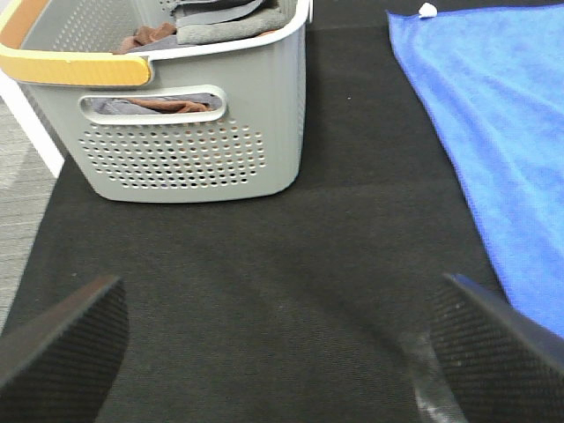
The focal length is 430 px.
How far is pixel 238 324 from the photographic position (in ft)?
1.250

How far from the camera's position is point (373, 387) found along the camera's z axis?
1.113 feet

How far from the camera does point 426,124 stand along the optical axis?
0.533 m

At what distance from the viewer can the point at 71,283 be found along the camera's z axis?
16.57 inches

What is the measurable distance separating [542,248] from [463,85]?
0.258 metres

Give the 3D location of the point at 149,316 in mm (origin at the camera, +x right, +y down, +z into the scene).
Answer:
(-117, 112, 392)

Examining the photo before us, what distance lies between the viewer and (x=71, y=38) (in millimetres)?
480

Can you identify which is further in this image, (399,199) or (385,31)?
(385,31)

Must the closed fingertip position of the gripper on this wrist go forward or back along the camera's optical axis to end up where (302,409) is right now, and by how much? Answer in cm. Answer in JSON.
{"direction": "forward", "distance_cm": 21.2}

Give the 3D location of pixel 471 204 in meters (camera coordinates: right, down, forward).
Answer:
(0.195, 0.012, 0.447)

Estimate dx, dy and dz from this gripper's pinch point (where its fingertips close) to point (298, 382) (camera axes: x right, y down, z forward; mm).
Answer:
(14, 118, 225)

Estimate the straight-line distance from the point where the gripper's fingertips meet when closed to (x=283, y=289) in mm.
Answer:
285

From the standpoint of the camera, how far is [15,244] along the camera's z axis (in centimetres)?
132.5

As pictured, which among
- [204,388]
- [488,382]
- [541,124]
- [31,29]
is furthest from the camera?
[541,124]

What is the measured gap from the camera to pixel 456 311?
0.107 meters

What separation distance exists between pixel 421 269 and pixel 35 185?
1453mm

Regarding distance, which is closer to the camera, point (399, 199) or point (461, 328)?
point (461, 328)

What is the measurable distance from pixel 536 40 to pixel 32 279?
2.325 feet

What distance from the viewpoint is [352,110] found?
0.560 metres

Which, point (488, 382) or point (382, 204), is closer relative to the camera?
point (488, 382)

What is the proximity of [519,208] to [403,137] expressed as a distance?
0.489ft

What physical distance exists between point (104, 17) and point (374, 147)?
37.9 centimetres

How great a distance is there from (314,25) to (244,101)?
399mm

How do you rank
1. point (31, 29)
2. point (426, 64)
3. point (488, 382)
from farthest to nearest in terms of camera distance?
point (426, 64), point (31, 29), point (488, 382)

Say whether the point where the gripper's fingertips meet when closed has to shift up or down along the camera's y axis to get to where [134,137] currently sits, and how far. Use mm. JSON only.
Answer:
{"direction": "up", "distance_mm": 80}

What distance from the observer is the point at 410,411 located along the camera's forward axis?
0.327m

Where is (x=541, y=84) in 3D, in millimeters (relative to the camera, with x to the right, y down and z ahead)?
(337, -139, 566)
